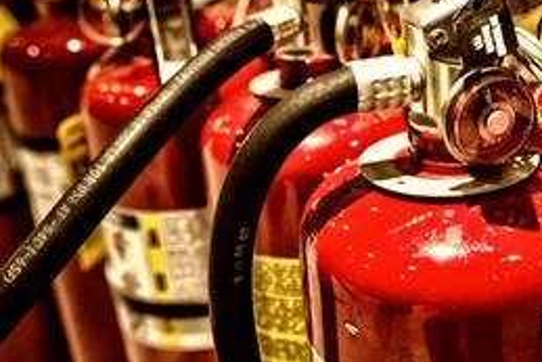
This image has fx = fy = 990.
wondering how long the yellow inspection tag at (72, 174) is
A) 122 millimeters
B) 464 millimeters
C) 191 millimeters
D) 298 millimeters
A
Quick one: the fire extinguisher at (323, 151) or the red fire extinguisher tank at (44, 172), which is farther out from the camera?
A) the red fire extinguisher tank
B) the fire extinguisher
A
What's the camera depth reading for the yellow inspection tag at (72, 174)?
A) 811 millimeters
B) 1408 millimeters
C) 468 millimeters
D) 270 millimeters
A
